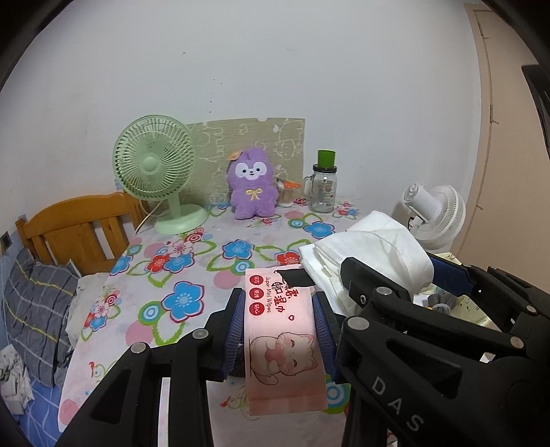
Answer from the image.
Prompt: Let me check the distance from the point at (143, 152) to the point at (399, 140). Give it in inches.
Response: Straight line: 34.7 inches.

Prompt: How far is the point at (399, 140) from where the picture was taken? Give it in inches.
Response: Somewhere near 27.0 inches.

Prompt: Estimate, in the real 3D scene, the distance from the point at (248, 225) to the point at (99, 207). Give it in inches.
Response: Straight line: 23.1 inches.

